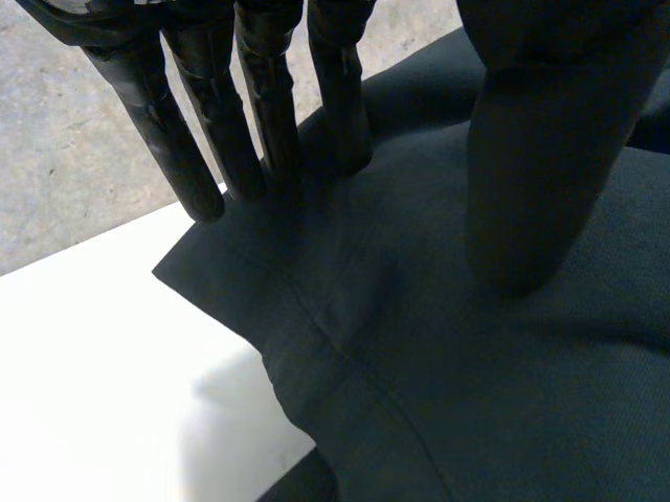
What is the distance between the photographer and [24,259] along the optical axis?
0.541 meters

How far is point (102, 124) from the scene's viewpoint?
0.546 metres

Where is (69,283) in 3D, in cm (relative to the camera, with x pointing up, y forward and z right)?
(-3.3, 45.4, -29.7)

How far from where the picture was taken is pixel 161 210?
0.604 meters

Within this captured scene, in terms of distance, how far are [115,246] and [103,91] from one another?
20.7cm

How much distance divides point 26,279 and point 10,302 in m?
0.057

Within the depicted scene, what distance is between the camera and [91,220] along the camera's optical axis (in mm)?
570

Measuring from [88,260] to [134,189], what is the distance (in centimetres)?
13.5

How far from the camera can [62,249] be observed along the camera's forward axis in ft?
1.835

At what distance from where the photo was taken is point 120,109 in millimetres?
553

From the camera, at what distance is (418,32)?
0.771 m

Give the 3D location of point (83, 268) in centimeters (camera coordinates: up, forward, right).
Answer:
(-1.6, 48.5, -30.1)

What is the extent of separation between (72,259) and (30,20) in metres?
0.286

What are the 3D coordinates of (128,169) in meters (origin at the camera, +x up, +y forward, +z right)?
(0.120, 0.578, -0.294)

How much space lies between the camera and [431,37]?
788mm

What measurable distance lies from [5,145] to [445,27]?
0.756 meters

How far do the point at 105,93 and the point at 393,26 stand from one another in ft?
1.630

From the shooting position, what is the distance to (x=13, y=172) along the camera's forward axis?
51.0cm
